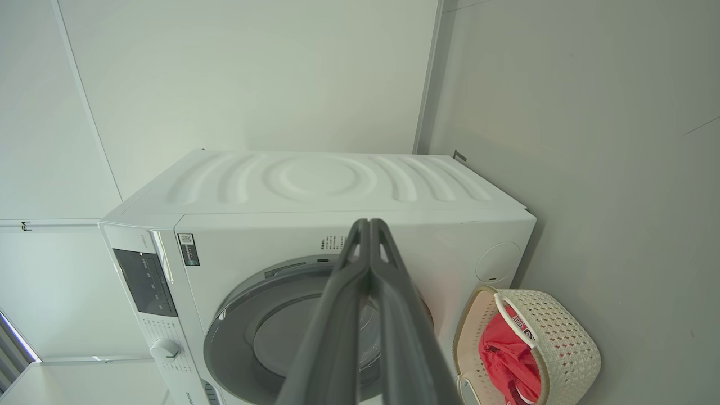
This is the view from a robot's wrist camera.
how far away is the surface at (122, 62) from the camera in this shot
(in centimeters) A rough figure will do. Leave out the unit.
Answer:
87
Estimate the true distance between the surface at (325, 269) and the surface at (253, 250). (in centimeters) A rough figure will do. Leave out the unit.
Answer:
14
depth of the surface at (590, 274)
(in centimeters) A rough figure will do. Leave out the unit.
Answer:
49
